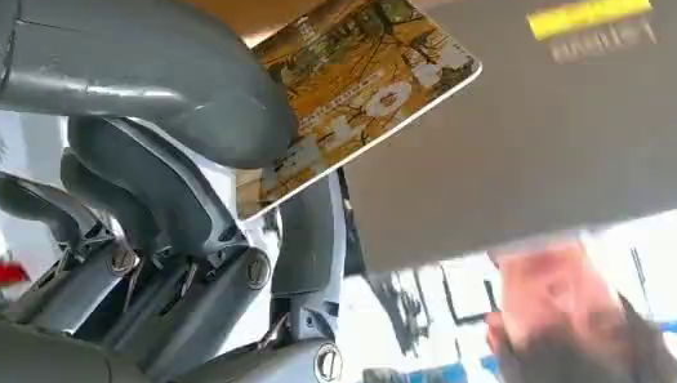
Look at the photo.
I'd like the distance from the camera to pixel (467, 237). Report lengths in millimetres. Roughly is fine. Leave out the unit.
330
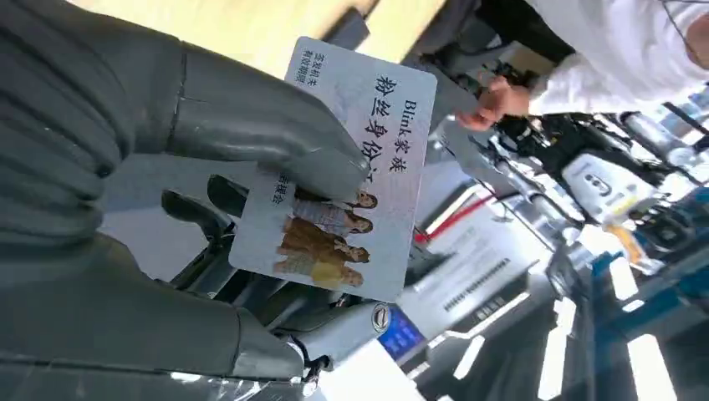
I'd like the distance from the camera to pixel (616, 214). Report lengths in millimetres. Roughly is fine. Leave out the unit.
1705
